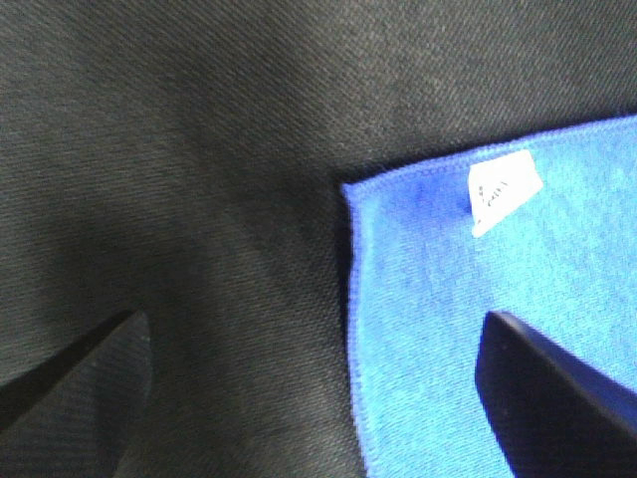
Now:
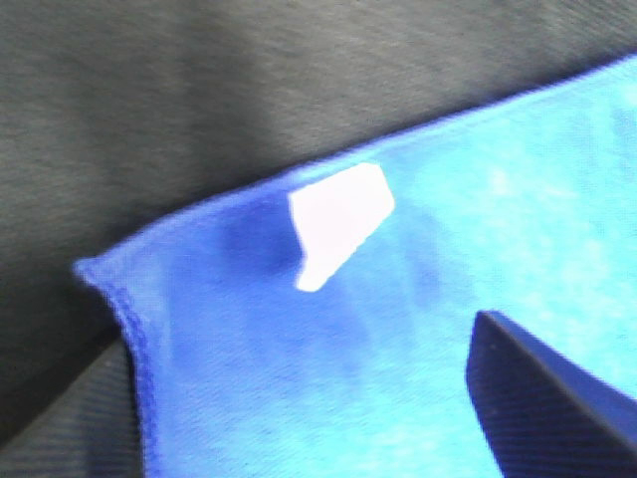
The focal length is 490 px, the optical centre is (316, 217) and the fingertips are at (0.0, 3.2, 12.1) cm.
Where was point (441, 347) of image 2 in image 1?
[554, 297]
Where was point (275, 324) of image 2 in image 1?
[437, 259]
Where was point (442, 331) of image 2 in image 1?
[557, 285]
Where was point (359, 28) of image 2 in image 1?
[526, 45]
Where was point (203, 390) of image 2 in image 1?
[385, 296]
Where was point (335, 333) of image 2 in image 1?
[479, 272]
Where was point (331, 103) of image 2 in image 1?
[500, 100]
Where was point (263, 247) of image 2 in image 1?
[439, 201]
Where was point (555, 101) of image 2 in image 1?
out of view
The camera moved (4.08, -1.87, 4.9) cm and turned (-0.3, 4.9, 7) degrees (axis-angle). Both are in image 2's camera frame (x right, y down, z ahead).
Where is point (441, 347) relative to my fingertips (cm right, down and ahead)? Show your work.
In image 1: (554, 297)
Lens distortion: small
Corrected for the turn = (554, 297) rotated by (0.3, -4.9, -7) degrees = (511, 265)
Shift in y = 265 - 347 = -82 px
Pixels from centre = 265 - 217 = 48 px
Depth = (focal length * move down - pixels from centre * move ahead) / shift = (490 * (-1.87) - 48 * 4.9) / (-82) = (-916.3 - 235.2) / (-82) = -1151.5 / (-82) = 14.0 cm
Right of the camera = (x - centre x) * depth / focal length = (441 - 316) * 14.0 / 490 = 3.6 cm
Down from the camera = (y - centre y) * depth / focal length = (347 - 217) * 14.0 / 490 = 3.7 cm
From the fingertips = (right, down, depth) - fingertips = (3.6, 3.7, 14.0) - (0.0, 3.2, 12.1) = (3.6, 0.5, 1.9) cm
Is that point where the fingertips would close? no
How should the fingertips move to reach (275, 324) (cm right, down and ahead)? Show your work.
In image 1: (437, 259)
Lens distortion: small
Corrected for the turn = (437, 259) rotated by (0.3, -4.9, -7) degrees = (397, 243)
Shift in x = 397 - 275 = 122 px
Pixels from centre = 397 - 316 = 81 px
Depth = (focal length * move right - pixels from centre * move ahead) / shift = (490 * 4.08 - 81 * 4.9) / 122 = (1999.2 - 396.9) / 122 = 1602.3 / 122 = 13.1 cm
Right of the camera = (x - centre x) * depth / focal length = (275 - 316) * 13.1 / 490 = -1.1 cm
Down from the camera = (y - centre y) * depth / focal length = (324 - 217) * 13.1 / 490 = 2.9 cm
From the fingertips = (right, down, depth) - fingertips = (-1.1, 2.9, 13.1) - (0.0, 3.2, 12.1) = (-1.1, -0.3, 1.0) cm
Is that point where the fingertips would close? maybe
